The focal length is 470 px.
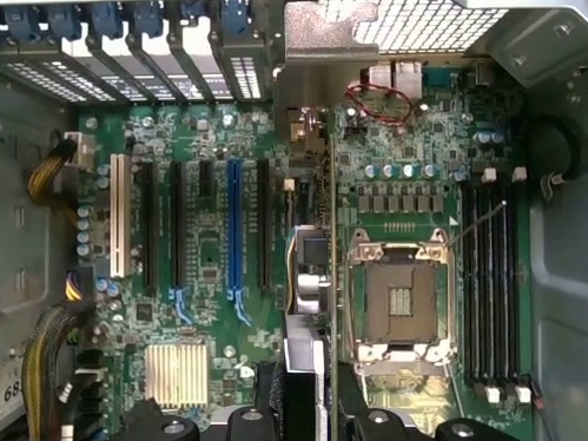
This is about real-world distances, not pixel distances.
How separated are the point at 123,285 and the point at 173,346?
0.056 m

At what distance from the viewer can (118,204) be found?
0.320m

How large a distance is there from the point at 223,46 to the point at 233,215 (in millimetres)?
132

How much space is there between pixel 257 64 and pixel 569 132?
0.630 ft

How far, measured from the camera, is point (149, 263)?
0.324 m

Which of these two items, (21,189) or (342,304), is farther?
(342,304)

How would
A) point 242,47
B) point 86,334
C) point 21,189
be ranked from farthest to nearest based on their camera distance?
point 86,334 → point 21,189 → point 242,47

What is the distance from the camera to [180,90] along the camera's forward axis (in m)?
0.301

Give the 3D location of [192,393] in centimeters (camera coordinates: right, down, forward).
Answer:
(-7.2, 12.2, 32.9)

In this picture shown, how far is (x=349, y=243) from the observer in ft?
1.092

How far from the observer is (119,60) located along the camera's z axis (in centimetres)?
24.0

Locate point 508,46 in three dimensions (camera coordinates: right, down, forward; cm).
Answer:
(12.1, -9.8, 26.3)

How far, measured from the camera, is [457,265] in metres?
0.334

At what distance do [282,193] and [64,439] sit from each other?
20.9cm

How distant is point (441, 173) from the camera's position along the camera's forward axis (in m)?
0.333

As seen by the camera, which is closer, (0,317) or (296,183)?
(0,317)

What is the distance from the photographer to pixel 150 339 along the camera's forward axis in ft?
1.085

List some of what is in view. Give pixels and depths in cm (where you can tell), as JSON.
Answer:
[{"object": "open processor socket", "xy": [398, 298], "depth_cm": 33.3}, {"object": "gpu", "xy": [306, 270]}, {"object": "motherboard", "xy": [204, 270], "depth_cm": 33.1}]
